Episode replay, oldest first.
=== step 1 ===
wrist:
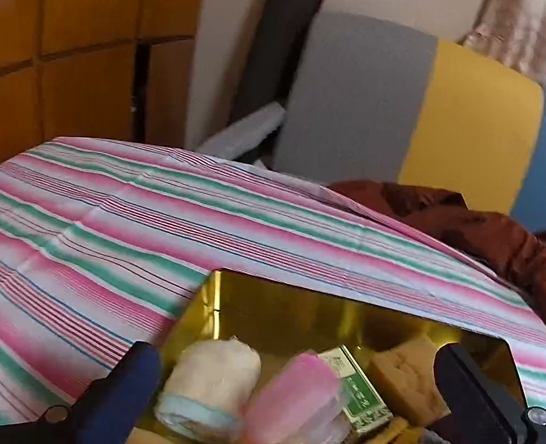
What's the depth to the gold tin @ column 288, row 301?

27.1 cm

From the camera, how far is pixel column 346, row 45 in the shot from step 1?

85.9 cm

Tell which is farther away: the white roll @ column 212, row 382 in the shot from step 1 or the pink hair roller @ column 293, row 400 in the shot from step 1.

the white roll

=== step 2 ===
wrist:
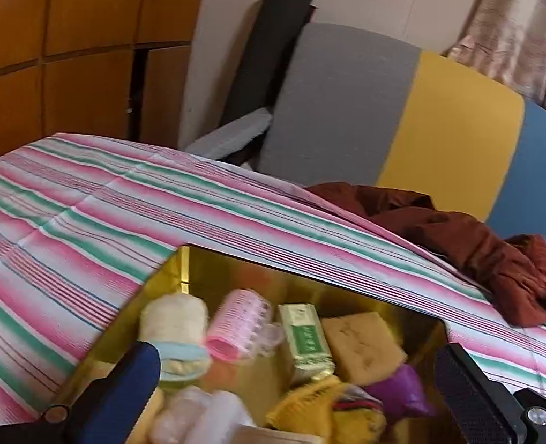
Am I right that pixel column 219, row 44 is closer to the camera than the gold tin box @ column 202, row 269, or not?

nope

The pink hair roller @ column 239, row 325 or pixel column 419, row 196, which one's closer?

the pink hair roller @ column 239, row 325

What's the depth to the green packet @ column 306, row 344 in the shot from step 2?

26.2 cm

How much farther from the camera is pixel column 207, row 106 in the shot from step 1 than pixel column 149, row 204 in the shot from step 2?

89.3 cm

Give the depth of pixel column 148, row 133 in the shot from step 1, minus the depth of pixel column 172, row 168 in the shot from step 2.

53.8 cm

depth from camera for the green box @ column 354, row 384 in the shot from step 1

21.1 cm

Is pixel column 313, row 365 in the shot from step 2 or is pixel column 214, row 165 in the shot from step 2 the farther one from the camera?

pixel column 214, row 165 in the shot from step 2

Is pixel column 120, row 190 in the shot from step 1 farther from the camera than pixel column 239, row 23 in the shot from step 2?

nope

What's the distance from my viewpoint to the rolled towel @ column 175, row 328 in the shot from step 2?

24.0 cm

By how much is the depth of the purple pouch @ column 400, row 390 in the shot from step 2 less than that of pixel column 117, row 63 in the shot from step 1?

60.6 cm

